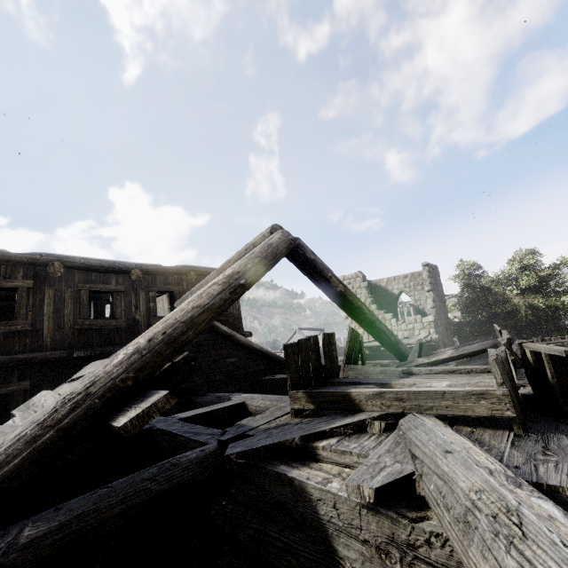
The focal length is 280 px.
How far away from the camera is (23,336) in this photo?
7.66 m

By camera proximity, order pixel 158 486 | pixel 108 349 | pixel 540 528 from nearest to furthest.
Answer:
pixel 540 528, pixel 158 486, pixel 108 349

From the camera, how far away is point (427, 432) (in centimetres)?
202

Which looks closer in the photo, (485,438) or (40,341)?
(485,438)

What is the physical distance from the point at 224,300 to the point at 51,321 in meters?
7.48

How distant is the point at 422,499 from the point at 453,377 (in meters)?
1.58

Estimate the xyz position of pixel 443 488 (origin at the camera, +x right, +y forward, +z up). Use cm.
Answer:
(81, 145, -104)

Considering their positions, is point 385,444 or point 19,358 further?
point 19,358

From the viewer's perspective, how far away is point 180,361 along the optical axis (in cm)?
337

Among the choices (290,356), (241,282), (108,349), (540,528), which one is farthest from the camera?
(108,349)

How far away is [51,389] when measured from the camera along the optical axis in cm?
781

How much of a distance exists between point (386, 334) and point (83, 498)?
5.95 metres

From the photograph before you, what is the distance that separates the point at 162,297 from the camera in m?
13.7

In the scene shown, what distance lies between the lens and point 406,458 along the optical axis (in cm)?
201

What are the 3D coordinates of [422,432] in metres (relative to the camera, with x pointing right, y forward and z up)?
(1.01, 2.06, -1.08)

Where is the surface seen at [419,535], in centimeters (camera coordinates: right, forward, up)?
(77, 161, -143)

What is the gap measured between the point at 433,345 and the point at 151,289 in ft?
48.8

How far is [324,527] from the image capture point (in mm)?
2078

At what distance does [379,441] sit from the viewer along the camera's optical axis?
2.43 meters

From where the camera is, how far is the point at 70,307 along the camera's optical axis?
8.59 m

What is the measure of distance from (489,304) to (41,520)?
1013 inches

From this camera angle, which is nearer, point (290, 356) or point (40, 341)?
point (290, 356)

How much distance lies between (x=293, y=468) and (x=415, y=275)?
24081mm
